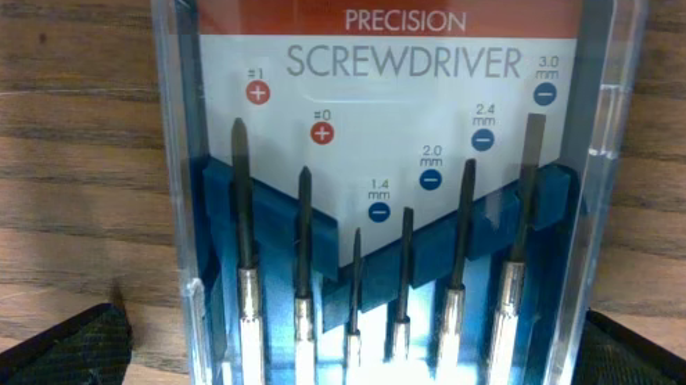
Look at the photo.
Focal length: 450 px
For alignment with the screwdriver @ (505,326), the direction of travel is right.
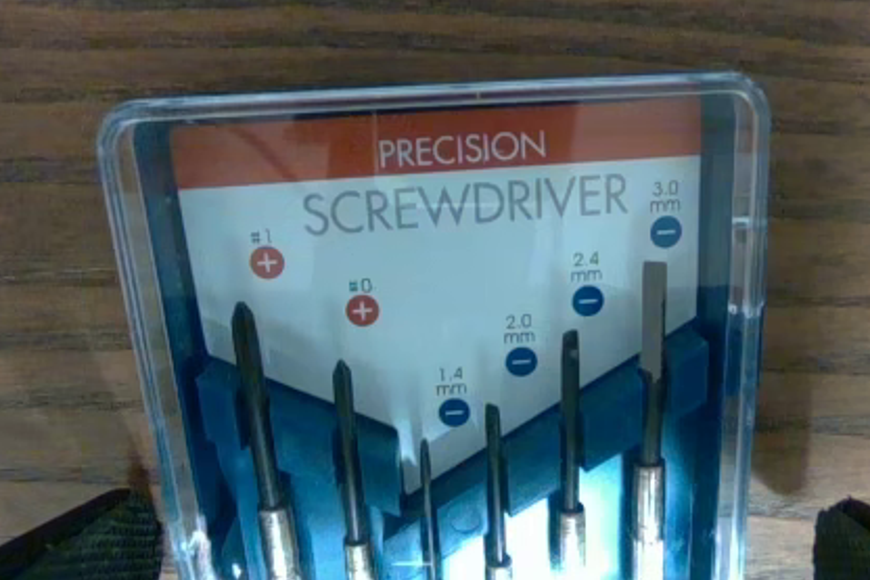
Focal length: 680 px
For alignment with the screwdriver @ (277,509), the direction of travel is left.
